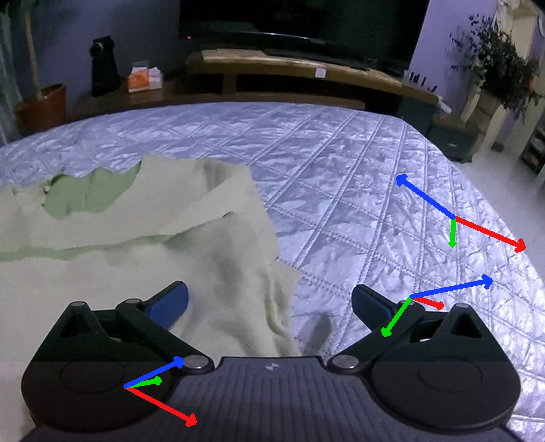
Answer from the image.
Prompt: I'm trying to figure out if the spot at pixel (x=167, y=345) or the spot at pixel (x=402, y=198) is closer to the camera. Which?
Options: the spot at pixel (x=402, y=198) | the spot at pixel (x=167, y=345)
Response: the spot at pixel (x=167, y=345)

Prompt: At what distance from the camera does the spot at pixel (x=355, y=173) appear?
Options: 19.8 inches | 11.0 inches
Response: 11.0 inches

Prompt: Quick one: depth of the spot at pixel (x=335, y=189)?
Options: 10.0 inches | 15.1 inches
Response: 10.0 inches

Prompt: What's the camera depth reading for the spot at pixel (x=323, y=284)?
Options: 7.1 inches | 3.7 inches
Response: 7.1 inches

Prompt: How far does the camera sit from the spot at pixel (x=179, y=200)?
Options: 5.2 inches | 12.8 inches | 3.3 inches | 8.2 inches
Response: 8.2 inches

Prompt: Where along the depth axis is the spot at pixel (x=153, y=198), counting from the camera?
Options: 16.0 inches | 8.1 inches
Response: 8.1 inches

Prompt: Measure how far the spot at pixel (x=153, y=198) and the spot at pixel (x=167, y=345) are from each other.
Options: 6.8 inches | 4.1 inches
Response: 6.8 inches

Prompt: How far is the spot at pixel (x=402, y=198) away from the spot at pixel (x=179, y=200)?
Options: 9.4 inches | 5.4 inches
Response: 9.4 inches

